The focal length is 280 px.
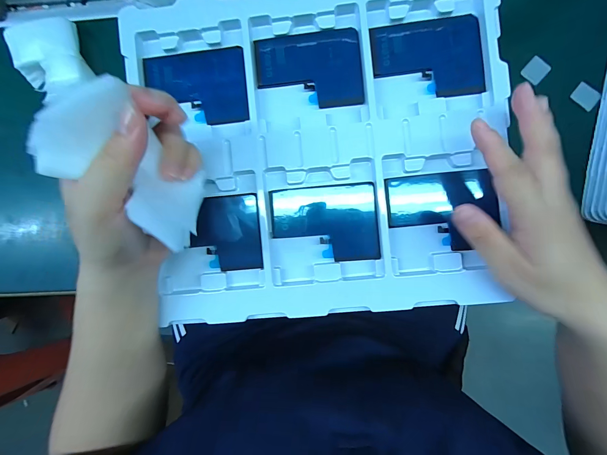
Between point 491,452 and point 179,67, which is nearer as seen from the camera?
point 491,452

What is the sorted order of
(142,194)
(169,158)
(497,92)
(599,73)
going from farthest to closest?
(599,73) > (497,92) > (169,158) > (142,194)

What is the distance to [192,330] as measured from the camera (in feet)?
1.500

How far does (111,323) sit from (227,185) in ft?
0.461

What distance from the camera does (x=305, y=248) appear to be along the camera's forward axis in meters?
0.247

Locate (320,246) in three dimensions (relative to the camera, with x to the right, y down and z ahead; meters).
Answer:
(0.015, 0.016, 0.244)

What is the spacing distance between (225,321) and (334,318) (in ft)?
0.518

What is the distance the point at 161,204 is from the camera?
0.173 m

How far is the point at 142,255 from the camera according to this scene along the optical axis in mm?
195

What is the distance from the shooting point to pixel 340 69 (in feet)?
0.800

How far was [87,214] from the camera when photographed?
0.158 m

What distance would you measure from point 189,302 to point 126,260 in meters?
0.078

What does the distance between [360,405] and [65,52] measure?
429 mm

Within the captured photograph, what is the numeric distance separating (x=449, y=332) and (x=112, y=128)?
0.478 m

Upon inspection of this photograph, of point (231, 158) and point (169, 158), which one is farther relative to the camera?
point (231, 158)

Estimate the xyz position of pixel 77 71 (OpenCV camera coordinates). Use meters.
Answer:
(-0.230, -0.159, 0.289)

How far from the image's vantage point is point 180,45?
254mm

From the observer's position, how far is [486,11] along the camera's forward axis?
23.3cm

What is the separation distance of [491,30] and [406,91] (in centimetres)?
8.2

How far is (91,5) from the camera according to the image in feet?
1.044

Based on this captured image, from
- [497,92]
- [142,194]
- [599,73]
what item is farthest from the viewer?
[599,73]

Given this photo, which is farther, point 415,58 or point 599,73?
point 599,73

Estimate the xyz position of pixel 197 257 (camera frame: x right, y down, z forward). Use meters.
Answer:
(-0.093, 0.027, 0.250)
